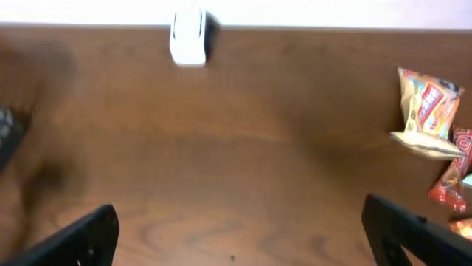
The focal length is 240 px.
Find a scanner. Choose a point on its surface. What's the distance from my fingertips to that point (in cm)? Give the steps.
Where the fingertips would meet: at (233, 220), depth: about 9.5 cm
Scanner: at (187, 37), depth: about 58.4 cm
Ahead = object depth - fingertip depth = 58.4 - 9.5 = 48.9 cm
Right of the fingertips: about -11.3 cm
Down from the fingertips: about -26.6 cm
Distance = sqrt(ahead^2 + right^2 + down^2) = sqrt(48.9^2 + (-11.3)^2 + (-26.6)^2) = 56.8 cm
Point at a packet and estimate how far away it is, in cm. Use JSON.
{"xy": [426, 111], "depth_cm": 45.7}
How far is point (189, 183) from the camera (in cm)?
49.9
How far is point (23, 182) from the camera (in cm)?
53.8
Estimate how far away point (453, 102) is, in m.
0.480
